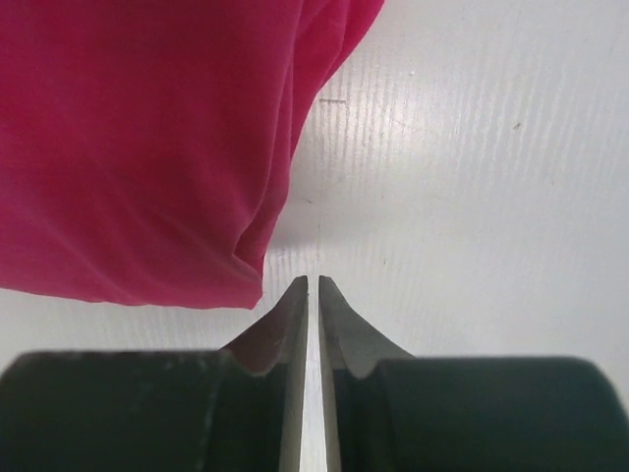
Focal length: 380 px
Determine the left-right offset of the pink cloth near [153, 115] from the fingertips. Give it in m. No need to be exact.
About 0.04 meters left, I think.

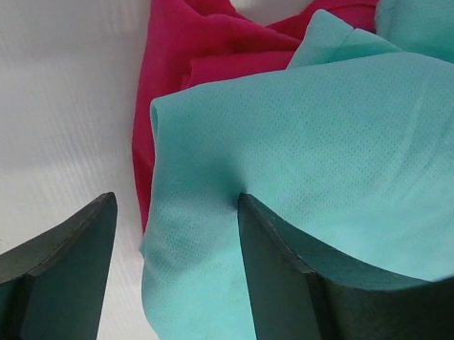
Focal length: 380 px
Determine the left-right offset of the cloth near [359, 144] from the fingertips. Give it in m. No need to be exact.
About 0.07 meters right, I think.

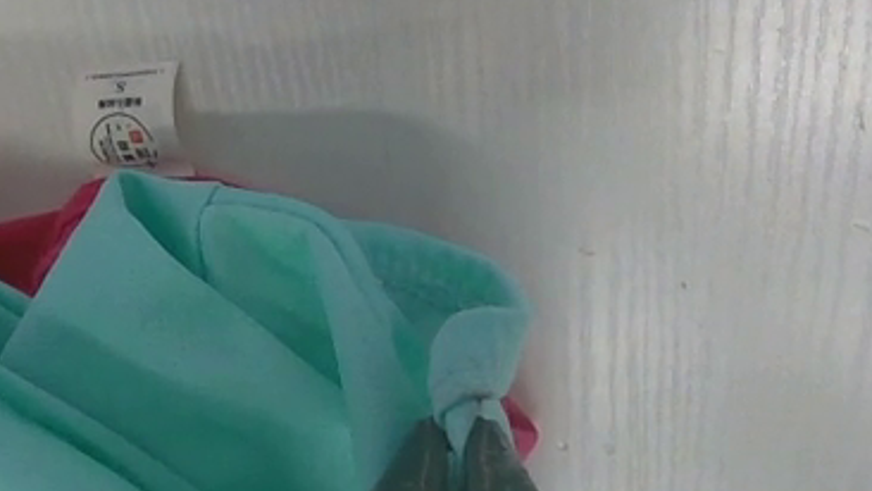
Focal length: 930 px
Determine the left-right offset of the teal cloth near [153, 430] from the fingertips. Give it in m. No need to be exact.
About 0.06 meters left, I think.

